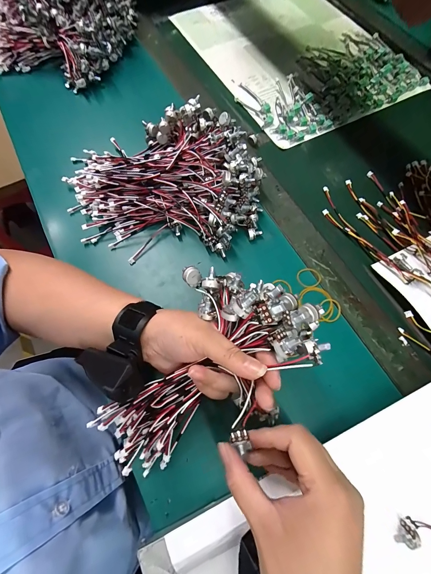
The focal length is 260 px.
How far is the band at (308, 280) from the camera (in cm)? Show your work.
Edge pixels: (296, 278), (322, 278)
Real span ≈ 3.5 cm
Span in pixels = 322 − 296 = 26 px
Distance = focal length × real span / span in pixels = 260 × 3.5 / 26 = 35.0 cm
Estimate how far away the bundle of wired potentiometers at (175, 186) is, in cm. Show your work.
Edge pixels: (62, 178), (264, 176)
Real span ≈ 28.6 cm
Span in pixels = √((264 − 62)² + (178 − 176)²) = 202 px
Distance = focal length × real span / span in pixels = 260 × 28.6 / 202 = 36.8 cm
